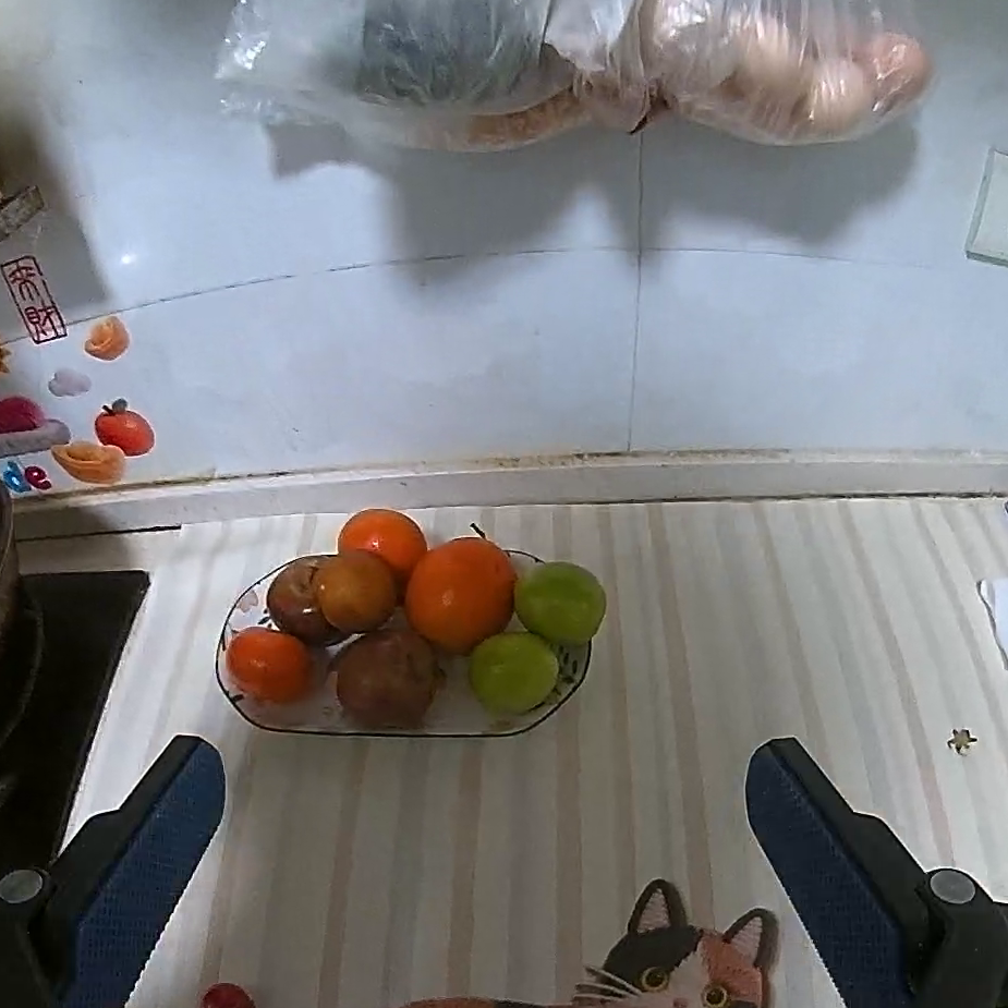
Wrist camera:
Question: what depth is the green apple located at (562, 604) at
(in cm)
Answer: About 43.6 centimetres from the camera.

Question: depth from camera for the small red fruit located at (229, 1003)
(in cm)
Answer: About 32.1 centimetres.

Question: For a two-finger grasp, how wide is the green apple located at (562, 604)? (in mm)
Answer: I'd put it at 60 millimetres.

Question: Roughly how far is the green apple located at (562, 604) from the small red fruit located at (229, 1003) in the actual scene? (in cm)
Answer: Roughly 33.6 centimetres in a straight line.

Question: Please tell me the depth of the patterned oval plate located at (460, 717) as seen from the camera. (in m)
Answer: The patterned oval plate located at (460, 717) sits about 0.445 metres away.

